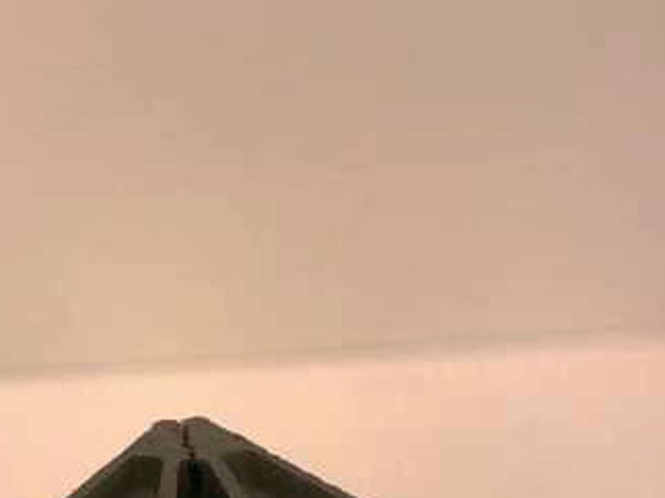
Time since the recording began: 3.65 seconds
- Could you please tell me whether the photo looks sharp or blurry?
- The photo looks rather blurry, with soft edges and little fine detail.
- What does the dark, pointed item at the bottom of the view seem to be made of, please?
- It seems to be made of dark plastic or rubber.
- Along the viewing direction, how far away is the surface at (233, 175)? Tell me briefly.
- Estimated at 51.1 cm.
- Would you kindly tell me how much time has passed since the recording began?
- 3.65 seconds have passed since the recording began.
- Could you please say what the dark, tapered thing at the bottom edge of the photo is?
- It appears to be the tips of the gripper's two fingers, held together.
